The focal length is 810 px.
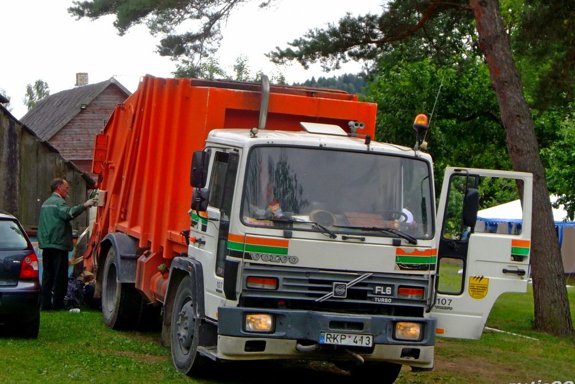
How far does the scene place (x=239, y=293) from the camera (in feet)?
23.3

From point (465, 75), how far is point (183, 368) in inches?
483

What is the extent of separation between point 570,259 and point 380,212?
28316mm

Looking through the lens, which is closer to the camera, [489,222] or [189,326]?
[189,326]

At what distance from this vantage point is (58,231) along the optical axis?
1243 cm

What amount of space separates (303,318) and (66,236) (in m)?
6.52

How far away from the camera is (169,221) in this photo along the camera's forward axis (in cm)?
913

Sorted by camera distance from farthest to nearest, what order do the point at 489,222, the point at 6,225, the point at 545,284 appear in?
the point at 489,222, the point at 545,284, the point at 6,225

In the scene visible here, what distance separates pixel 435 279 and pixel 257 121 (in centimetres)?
272

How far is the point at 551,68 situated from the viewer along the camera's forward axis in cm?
1815

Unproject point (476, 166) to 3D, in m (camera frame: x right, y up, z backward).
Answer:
(6.48, 0.87, -27.83)

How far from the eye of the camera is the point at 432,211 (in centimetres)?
756

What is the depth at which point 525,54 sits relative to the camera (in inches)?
704

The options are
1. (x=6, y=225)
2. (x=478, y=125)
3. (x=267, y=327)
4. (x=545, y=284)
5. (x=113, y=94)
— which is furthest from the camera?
(x=113, y=94)

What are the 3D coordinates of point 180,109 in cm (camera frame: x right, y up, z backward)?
(-120, 92, -904)

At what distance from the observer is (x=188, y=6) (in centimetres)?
1345

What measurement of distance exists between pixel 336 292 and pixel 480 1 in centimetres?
811

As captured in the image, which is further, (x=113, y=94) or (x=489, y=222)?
(x=113, y=94)

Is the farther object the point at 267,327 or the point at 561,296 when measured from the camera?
the point at 561,296

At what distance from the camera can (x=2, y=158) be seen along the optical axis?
648 inches

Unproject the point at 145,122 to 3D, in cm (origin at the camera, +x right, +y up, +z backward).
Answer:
(-180, 88, -1025)

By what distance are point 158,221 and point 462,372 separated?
4.03 meters

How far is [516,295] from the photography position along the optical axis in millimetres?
26046
